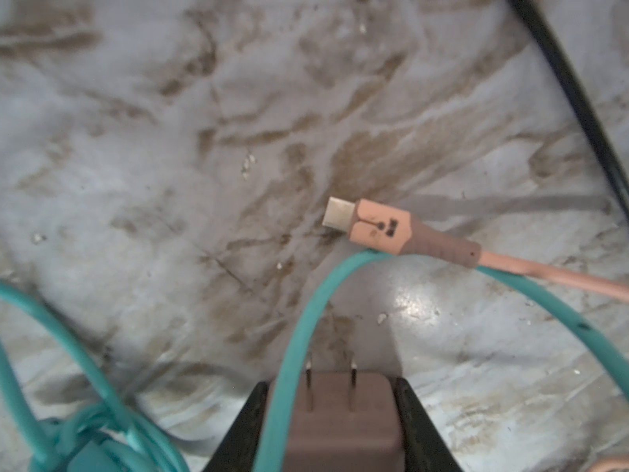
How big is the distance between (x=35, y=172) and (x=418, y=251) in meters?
0.099

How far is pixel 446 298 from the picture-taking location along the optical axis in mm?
80

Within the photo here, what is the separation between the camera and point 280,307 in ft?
0.268

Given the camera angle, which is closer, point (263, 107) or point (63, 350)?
point (263, 107)

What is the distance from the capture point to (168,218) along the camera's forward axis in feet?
0.240

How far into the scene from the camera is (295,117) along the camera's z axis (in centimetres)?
6.5

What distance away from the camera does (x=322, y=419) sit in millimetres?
71

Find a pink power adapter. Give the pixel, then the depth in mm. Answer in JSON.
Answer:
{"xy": [337, 421], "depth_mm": 70}

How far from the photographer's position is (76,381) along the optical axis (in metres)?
0.092

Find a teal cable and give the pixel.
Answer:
(302, 323)

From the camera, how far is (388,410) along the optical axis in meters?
0.074

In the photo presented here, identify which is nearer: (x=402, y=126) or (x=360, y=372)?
(x=402, y=126)

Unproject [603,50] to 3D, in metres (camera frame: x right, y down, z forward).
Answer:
(0.066, -0.040, 0.059)

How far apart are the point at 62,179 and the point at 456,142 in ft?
0.328

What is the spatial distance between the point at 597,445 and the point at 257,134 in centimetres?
16.9

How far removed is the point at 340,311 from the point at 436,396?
5.0cm

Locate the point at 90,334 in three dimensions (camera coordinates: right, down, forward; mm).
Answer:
(-70, 29, 85)

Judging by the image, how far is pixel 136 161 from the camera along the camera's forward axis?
69mm
